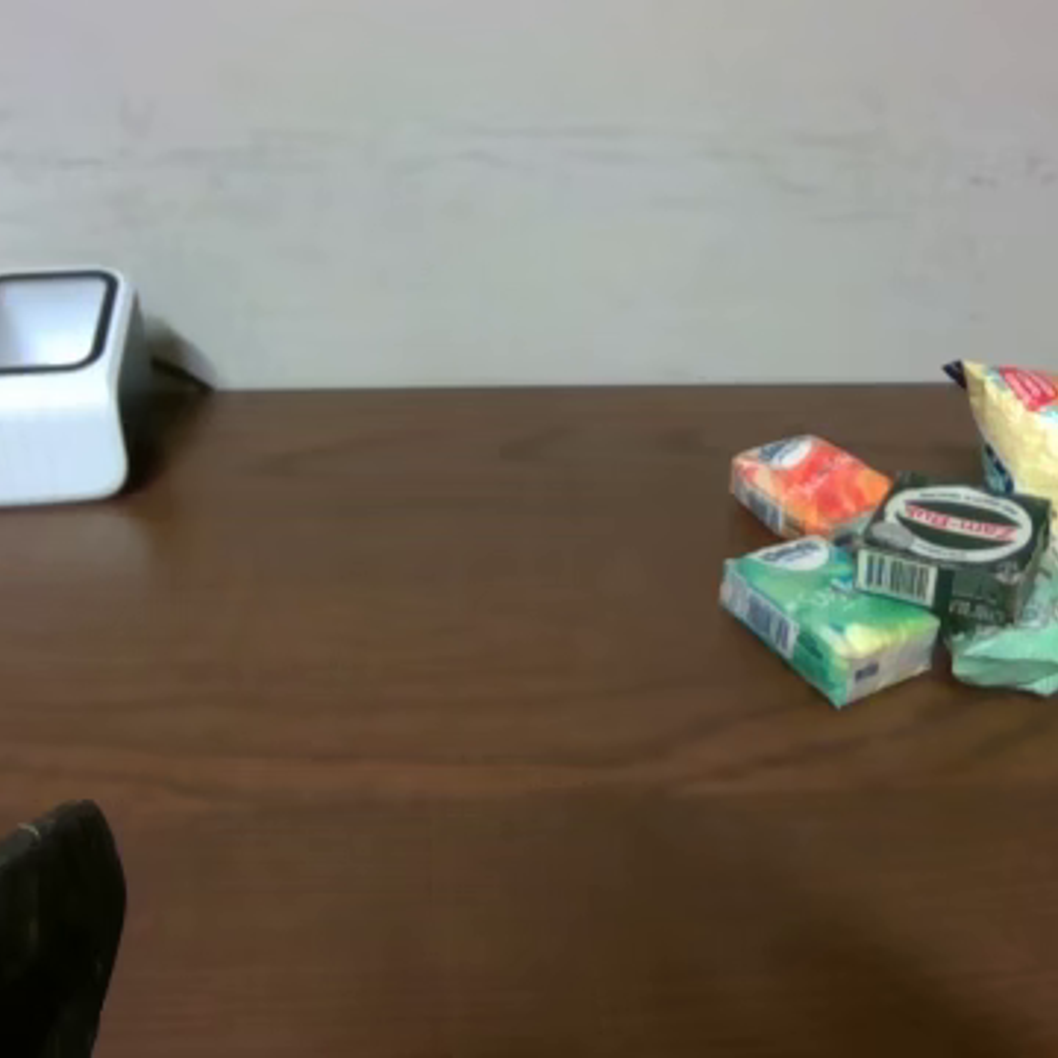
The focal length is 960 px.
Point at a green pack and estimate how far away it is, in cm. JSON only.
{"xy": [833, 615], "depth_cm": 36.6}
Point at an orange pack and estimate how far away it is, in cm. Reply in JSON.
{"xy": [809, 483], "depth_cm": 45.6}
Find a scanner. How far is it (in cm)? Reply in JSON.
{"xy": [27, 383], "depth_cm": 43.8}
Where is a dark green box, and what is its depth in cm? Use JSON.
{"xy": [956, 545], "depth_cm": 36.7}
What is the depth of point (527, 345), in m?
0.591
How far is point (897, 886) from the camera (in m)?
0.293
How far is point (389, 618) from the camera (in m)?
0.404
